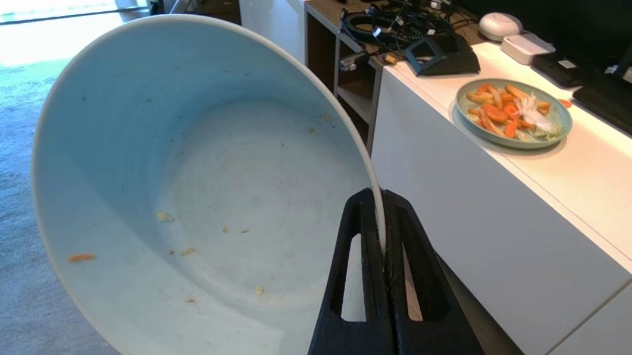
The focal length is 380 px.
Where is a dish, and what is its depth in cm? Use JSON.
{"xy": [510, 112], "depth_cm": 67.0}
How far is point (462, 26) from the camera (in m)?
0.93
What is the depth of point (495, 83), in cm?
72.5
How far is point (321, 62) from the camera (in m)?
1.13
